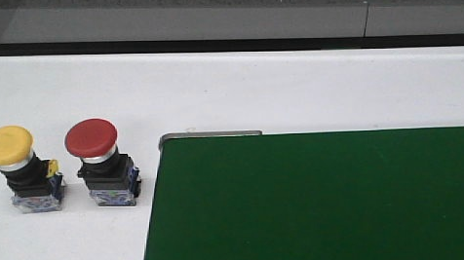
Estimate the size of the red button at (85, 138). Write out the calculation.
True size ≈ 3.7 cm
Edge pixels: (65, 138), (116, 138)
Size in the image = 116 − 65 = 51 px
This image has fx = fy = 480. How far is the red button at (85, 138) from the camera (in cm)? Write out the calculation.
Depth = focal length × true size ÷ size in the image = 480 × 3.7 ÷ 51 = 34.8 cm
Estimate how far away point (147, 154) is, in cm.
45.0
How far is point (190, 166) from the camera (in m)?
0.355
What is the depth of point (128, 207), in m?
0.416
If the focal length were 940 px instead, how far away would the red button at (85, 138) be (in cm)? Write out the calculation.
Depth = focal length × true size ÷ size in the image = 940 × 3.7 ÷ 51 = 68.2 cm
